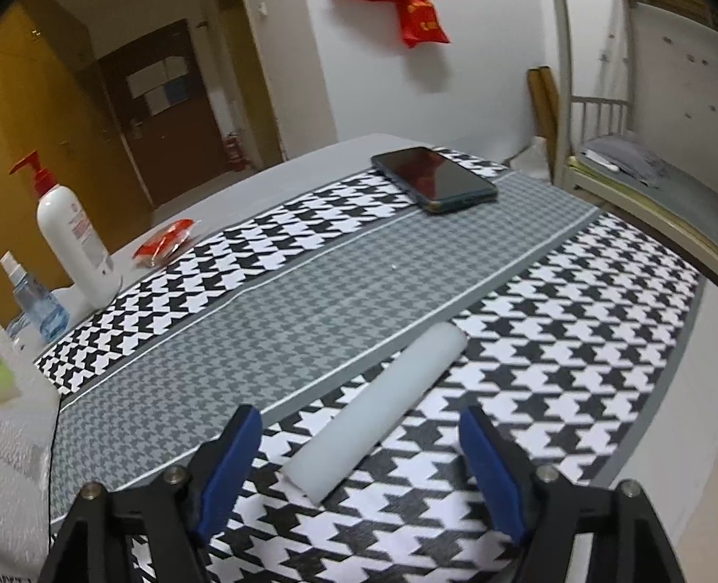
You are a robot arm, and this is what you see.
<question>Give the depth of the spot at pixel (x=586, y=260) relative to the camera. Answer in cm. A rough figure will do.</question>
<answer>20 cm.</answer>
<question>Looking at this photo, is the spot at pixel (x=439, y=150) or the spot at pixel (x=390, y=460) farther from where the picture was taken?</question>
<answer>The spot at pixel (x=439, y=150).</answer>
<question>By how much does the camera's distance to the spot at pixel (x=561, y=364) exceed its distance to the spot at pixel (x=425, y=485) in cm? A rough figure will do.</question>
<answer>3 cm.</answer>
